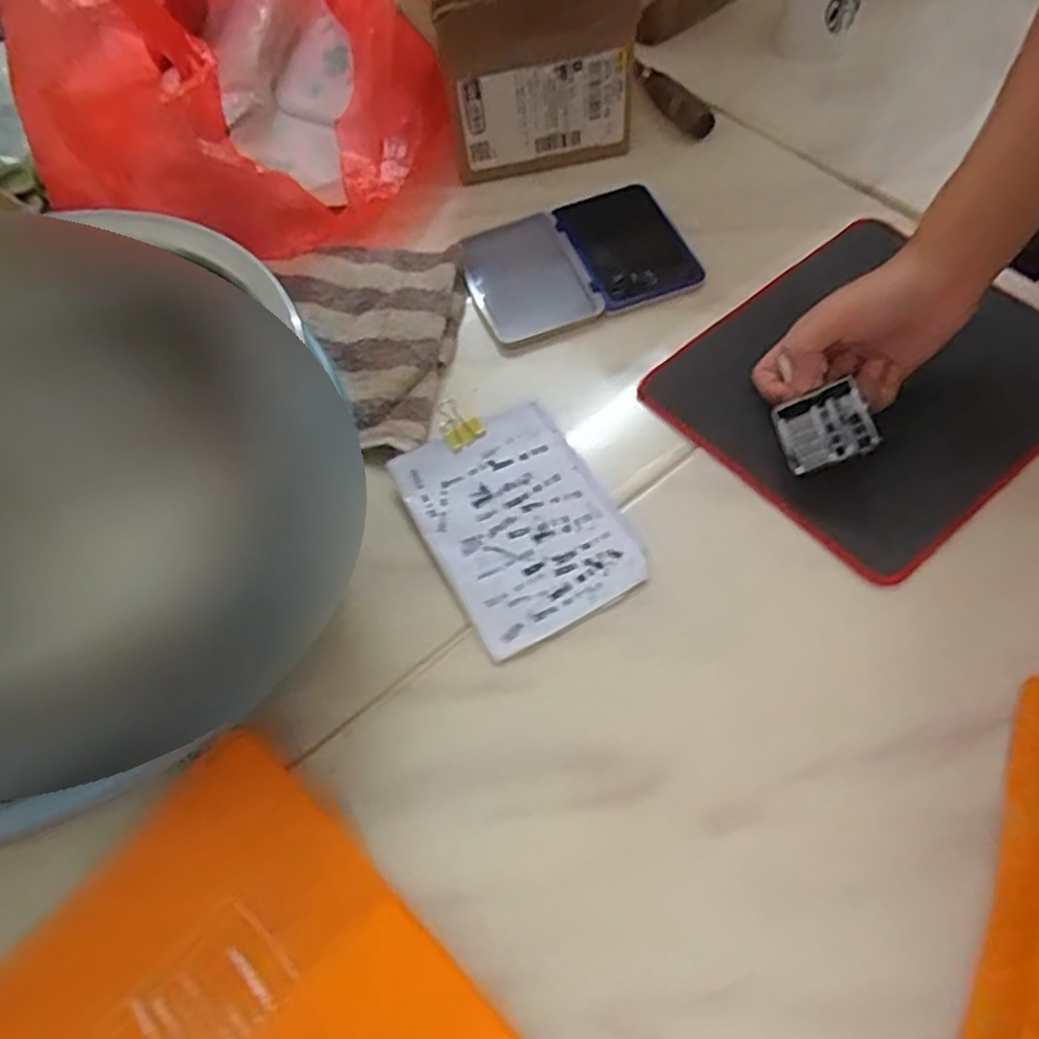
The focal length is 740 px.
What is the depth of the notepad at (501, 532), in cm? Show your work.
Edge pixels: (434, 438), (549, 638)
Actual size ≈ 14.2 cm
Size in pixels = √((549 − 434)² + (638 − 438)²) = 231 px
Distance from the camera = focal length × actual size ÷ size in pixels = 740 × 14.2 ÷ 231 = 45.5 cm
